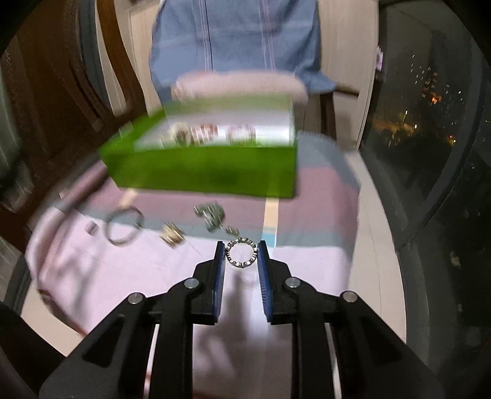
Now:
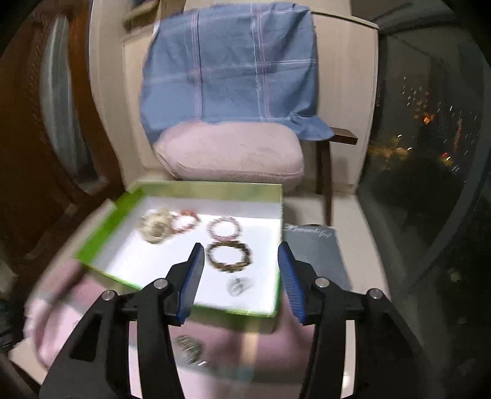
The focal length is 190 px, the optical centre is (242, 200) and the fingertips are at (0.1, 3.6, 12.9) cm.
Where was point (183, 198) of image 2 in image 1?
[202, 115]
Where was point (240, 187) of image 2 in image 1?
[255, 98]
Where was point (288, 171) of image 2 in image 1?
[295, 95]
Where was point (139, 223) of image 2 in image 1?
[162, 135]
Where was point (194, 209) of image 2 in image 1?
[212, 122]
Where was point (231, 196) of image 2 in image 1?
[245, 109]
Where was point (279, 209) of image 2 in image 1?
[289, 117]
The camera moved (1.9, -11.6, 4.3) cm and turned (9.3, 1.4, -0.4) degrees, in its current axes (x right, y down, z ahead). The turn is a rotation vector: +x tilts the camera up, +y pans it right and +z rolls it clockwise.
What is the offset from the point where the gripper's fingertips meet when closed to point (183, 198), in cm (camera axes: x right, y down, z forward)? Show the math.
Match in image 1: (202, 115)
Lens distortion: too large to triangulate
Estimated depth: about 33.8 cm
Right of the camera: about -10.8 cm
Down from the camera: about -0.3 cm
From the fingertips = (right, down, depth) - fingertips = (-10.8, -0.3, 33.8) - (0.1, 3.6, 12.9) = (-10.9, -3.9, 20.9) cm
If I closed now, would that point be between the fingertips? no
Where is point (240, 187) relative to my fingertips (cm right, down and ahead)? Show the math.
Match in image 1: (255, 98)
Lens distortion: too large to triangulate
Estimated depth: about 30.5 cm
Right of the camera = (x - centre x) * depth / focal length = (240 - 242) * 30.5 / 190 = -0.3 cm
Down from the camera = (y - centre y) * depth / focal length = (187 - 200) * 30.5 / 190 = -2.1 cm
From the fingertips = (right, down, depth) - fingertips = (-0.3, -2.1, 30.5) - (0.1, 3.6, 12.9) = (-0.4, -5.7, 17.6) cm
If I closed now, would that point be between the fingertips? no
